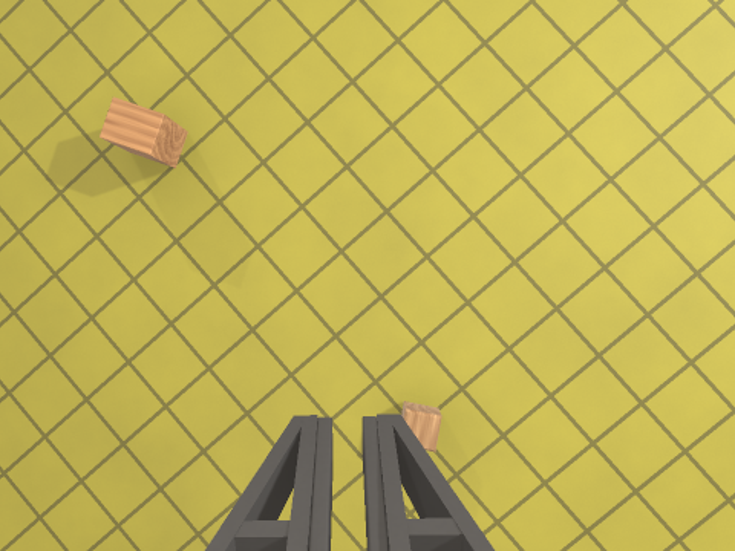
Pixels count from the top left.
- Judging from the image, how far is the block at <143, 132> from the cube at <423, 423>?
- Somewhere around 0.216 metres.
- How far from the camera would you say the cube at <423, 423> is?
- 0.276 metres.
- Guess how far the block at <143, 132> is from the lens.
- That's 0.265 metres.
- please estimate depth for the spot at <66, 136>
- 0.301 metres or so.
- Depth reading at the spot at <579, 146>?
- Estimated at 0.294 metres.
